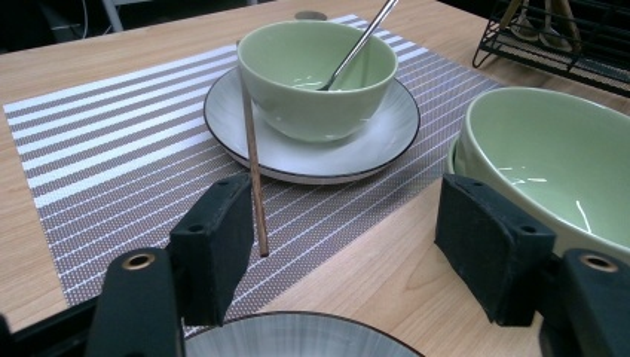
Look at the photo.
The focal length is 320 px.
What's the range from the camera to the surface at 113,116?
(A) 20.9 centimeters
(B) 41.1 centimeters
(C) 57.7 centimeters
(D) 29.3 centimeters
(D) 29.3 centimeters
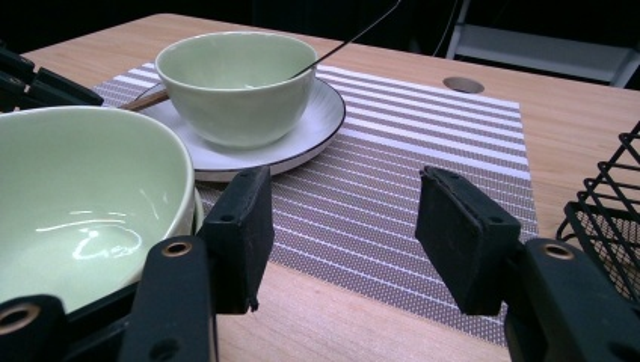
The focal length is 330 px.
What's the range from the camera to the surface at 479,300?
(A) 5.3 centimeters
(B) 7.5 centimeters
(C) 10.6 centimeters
(B) 7.5 centimeters
